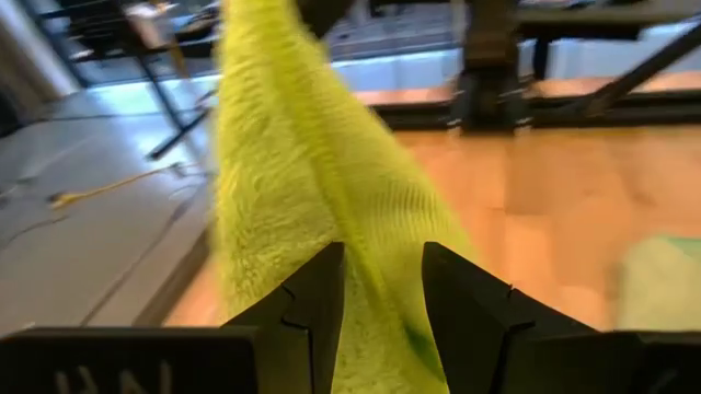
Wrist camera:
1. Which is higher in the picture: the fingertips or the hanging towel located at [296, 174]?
the hanging towel located at [296, 174]
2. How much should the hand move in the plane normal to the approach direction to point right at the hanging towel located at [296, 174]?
2.7 cm to the left, 2.7 cm up
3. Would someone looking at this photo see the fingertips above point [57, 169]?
no
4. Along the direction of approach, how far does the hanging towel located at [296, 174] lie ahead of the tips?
0.6 cm
